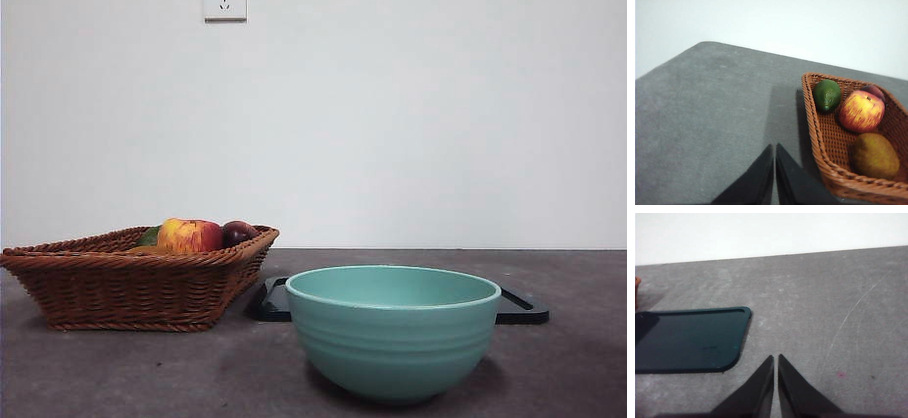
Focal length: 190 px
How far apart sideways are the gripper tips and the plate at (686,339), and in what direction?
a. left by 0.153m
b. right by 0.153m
a. left by 0.153m
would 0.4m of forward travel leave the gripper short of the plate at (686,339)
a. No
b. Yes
a. No
